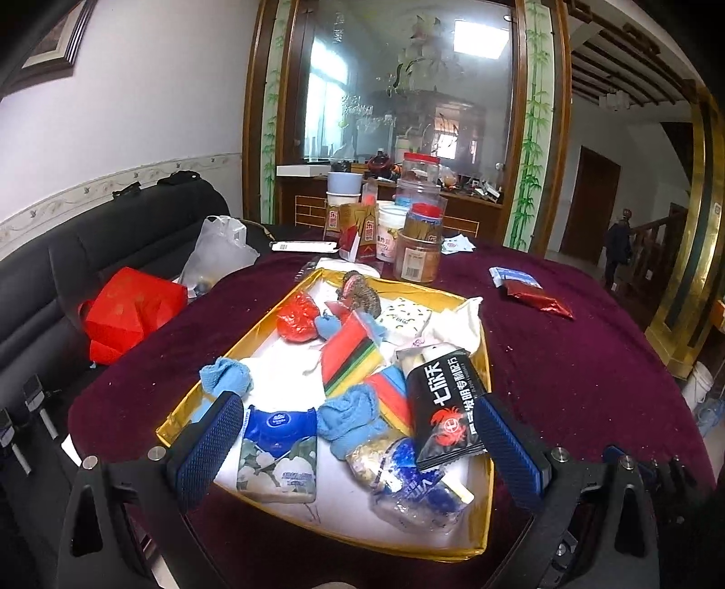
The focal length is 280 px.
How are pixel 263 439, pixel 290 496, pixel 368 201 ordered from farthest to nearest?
1. pixel 368 201
2. pixel 263 439
3. pixel 290 496

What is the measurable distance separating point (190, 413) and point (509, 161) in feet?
4.896

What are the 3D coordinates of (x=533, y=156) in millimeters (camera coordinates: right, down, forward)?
(918, -817, 1080)

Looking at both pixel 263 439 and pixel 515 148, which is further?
pixel 515 148

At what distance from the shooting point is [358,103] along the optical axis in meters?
1.241

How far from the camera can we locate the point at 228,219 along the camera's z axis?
1.113 meters

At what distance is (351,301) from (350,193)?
287mm

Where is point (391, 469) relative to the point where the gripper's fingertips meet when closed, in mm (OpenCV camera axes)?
(22, 69, 31)

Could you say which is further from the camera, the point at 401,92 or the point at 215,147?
the point at 215,147

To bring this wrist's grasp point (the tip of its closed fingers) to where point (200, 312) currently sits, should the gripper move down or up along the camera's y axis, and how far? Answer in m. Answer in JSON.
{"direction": "up", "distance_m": 0.035}

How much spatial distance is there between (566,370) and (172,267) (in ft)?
4.099

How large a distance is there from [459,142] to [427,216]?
1126 millimetres

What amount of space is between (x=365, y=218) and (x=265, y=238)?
35.57 inches

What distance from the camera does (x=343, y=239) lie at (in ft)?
1.723

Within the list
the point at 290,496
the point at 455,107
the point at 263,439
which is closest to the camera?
the point at 290,496

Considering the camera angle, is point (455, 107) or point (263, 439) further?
point (455, 107)

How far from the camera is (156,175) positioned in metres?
1.032

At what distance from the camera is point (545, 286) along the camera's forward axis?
555 millimetres

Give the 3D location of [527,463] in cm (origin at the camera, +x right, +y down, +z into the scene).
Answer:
(5.0, 4.5, 6.2)

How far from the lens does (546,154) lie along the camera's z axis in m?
1.043

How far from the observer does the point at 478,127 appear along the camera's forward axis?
111.2cm

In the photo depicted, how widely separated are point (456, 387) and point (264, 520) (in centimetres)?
16.8

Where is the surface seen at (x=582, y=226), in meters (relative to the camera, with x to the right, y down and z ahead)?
(3.787, -1.454, 3.391)

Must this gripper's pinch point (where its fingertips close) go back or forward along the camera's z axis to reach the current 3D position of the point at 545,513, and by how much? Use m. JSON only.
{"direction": "back", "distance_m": 0.088}

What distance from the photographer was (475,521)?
13.5cm

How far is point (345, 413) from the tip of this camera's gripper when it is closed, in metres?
0.077

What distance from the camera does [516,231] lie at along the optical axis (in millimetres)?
1314
